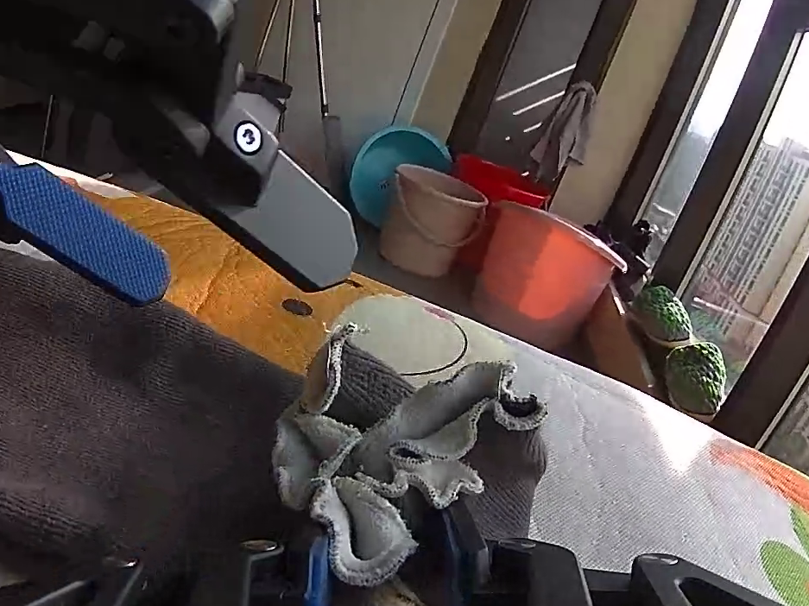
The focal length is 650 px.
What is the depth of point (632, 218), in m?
2.001
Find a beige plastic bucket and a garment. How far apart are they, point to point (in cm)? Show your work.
Beige plastic bucket: at (432, 211), depth ≈ 171.5 cm
Garment: at (562, 142), depth ≈ 199.4 cm
Offset in the image plane ≈ 55.9 cm
Depth offset = 199.4 - 171.5 = 27.9 cm
Straight-line distance = sqrt(offset in the image plane^2 + depth offset^2) = sqrt(55.9^2 + 27.9^2) = 62.5 cm
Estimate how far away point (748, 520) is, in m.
0.295
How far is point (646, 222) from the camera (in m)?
1.858
